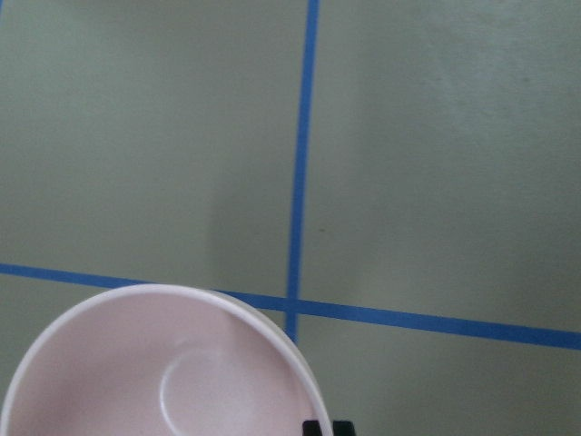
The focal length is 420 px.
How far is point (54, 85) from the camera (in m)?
0.410
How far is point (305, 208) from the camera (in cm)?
30.9
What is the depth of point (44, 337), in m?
0.165
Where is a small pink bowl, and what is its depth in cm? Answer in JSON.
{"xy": [143, 359], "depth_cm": 19.1}
